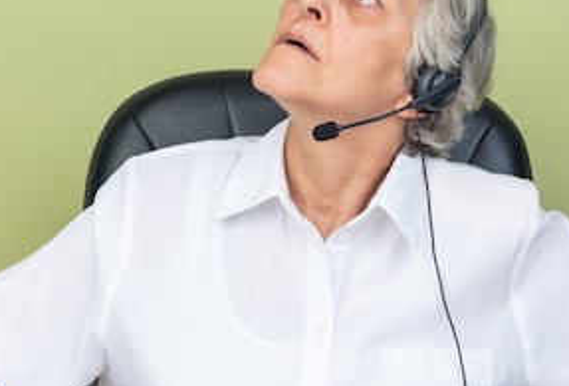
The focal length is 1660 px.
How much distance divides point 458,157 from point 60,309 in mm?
558

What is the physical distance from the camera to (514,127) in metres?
2.17

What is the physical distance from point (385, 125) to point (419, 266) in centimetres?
20

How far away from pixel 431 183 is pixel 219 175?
10.2 inches

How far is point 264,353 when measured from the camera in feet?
6.23

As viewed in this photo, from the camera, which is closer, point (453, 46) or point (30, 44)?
point (453, 46)

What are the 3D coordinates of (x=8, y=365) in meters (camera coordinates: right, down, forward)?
(-0.32, 0.20, 1.94)

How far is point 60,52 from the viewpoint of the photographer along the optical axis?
2485 millimetres

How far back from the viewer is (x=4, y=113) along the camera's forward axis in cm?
248

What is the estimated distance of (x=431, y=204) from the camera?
2009mm

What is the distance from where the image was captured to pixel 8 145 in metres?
2.48

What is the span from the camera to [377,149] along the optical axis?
2041 millimetres

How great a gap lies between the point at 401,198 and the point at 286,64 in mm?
211

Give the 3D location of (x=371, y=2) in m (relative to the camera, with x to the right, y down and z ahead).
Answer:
(0.11, -0.23, 2.02)

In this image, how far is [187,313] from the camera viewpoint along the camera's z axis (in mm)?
1935

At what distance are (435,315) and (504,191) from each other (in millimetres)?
198

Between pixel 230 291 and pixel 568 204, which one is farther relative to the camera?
pixel 568 204

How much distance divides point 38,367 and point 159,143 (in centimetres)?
35

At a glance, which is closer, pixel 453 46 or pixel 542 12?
pixel 453 46

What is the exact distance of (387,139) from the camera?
2.05 metres

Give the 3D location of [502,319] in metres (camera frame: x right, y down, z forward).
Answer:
(0.26, 0.15, 1.98)
